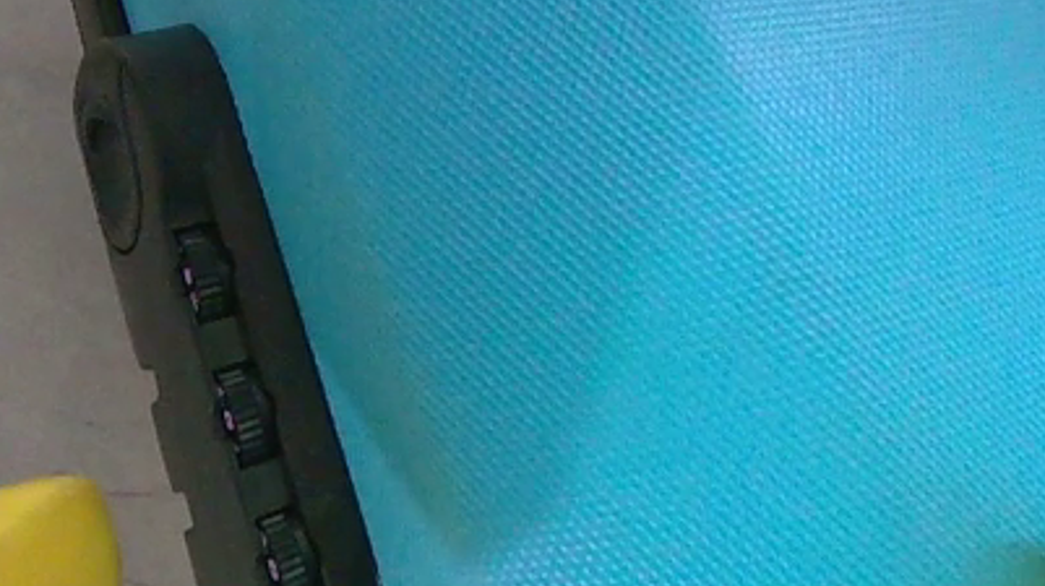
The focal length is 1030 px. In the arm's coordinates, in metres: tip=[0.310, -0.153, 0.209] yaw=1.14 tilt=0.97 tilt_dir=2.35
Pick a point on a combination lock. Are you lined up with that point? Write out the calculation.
Combination lock: at (233, 407)
Going straight down, the gripper lands at: (590, 535)
Gap right in the picture ≈ -0.030 m
Gap up in the picture ≈ 0.013 m
Picture right, in the arm's axes = (cos(yaw), sin(yaw)) = (cos(1.14), sin(1.14)) = (0.418, 0.909)
Picture up, in the arm's axes = (-sin(yaw), cos(yaw)) = (-0.909, 0.418)
Move = gap right × picture right + gap up × picture up = -0.030 × (0.418, 0.909) + 0.013 × (-0.909, 0.418) = (-0.024, -0.022) m
New position = tip + move = (0.310, -0.153) + (-0.024, -0.022) = (0.286, -0.175) m
Length of the move = √((-0.024)² + (-0.022)²) = 0.033 m
Lined up (within 0.02 m)? 0.033 ≥ 0.02, so no
